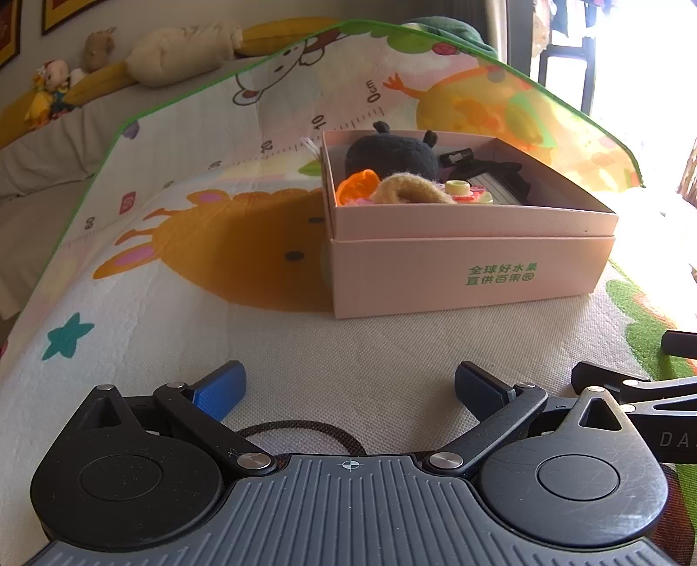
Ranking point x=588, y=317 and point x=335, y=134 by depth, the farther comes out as point x=335, y=134.
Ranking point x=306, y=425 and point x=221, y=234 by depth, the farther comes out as point x=221, y=234.
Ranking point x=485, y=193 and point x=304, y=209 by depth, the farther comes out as point x=304, y=209.
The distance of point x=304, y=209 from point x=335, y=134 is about 8.0 cm.
